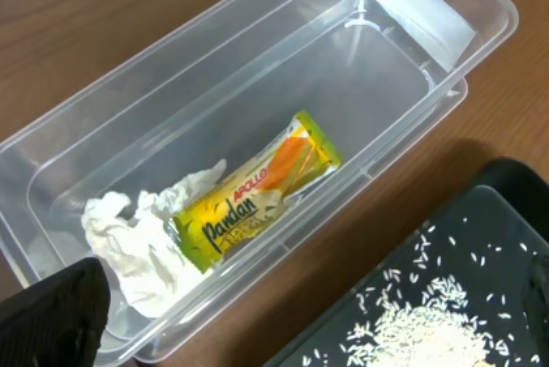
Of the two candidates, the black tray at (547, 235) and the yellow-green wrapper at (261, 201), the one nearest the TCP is the yellow-green wrapper.
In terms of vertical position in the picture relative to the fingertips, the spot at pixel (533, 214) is further up.
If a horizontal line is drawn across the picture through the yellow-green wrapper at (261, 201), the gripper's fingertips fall below it.
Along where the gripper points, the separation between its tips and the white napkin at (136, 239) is 151mm.
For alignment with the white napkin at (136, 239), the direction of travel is left.
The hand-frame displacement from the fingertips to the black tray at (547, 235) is 178mm to the right, 124mm down and 186mm forward.
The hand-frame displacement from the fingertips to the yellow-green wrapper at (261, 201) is 35mm to the left, 96mm down and 189mm forward.
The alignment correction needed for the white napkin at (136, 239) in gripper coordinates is 113mm to the left and 102mm down.
